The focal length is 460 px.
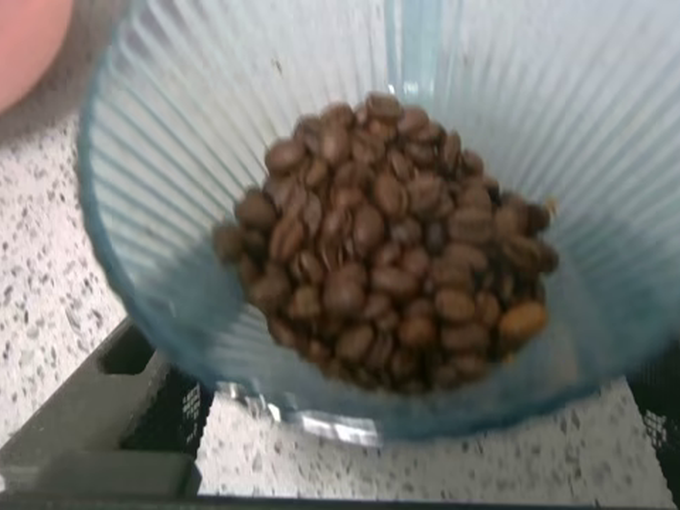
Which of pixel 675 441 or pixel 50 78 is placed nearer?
pixel 675 441

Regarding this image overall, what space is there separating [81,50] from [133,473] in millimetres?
207

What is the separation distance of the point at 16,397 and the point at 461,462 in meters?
0.149

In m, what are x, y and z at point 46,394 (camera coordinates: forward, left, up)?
(0.163, 0.099, -0.047)

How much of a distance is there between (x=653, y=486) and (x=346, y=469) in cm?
9.3

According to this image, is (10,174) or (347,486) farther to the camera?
(10,174)

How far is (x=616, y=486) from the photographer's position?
0.130 m

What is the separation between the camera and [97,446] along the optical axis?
0.068 metres

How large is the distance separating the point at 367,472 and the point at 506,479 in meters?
0.042

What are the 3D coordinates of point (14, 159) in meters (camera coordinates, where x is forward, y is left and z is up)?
(0.197, 0.130, 0.038)

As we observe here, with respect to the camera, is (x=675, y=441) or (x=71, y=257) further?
(x=71, y=257)

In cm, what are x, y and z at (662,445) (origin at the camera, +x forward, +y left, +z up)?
(8.4, -6.3, -3.8)

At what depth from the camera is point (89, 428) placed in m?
0.071

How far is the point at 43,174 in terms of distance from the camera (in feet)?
0.632

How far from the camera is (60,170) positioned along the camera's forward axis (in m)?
0.192

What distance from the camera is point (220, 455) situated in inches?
5.84

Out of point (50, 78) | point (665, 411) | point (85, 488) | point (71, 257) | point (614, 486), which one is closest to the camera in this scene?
point (85, 488)

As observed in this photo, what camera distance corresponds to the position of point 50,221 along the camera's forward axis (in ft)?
0.607

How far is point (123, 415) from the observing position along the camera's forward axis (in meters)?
0.073

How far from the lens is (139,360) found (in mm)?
87

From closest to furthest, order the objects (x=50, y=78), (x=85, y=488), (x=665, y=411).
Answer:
1. (x=85, y=488)
2. (x=665, y=411)
3. (x=50, y=78)

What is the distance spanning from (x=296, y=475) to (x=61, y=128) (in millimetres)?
167

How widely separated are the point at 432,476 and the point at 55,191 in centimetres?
17.5
